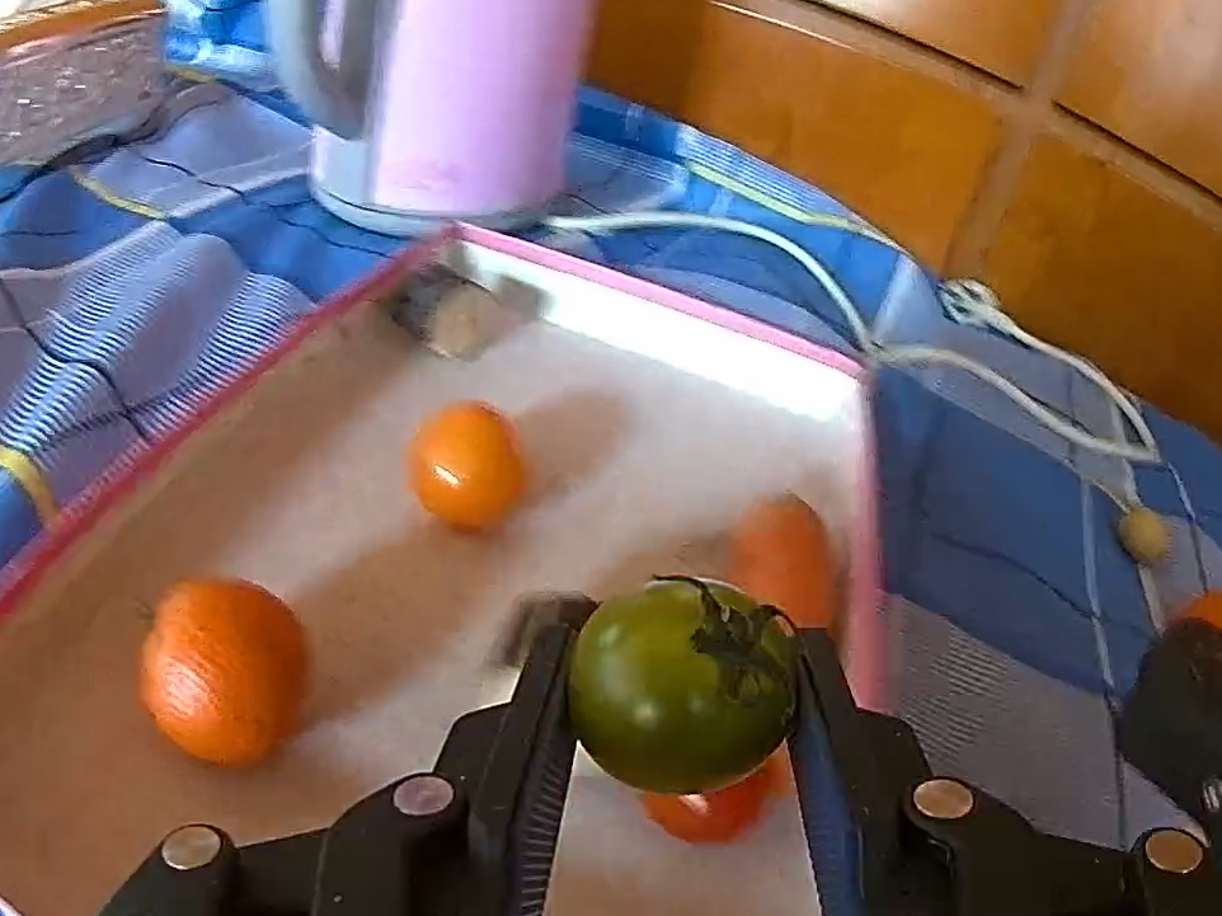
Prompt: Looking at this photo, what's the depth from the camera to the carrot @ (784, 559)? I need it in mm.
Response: 211

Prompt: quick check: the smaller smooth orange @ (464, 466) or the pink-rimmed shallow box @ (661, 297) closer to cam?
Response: smaller smooth orange

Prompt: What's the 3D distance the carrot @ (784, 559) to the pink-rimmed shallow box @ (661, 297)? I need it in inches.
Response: 5.9

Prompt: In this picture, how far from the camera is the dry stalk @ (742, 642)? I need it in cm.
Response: 10.0

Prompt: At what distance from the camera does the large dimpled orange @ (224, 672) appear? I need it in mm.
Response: 124

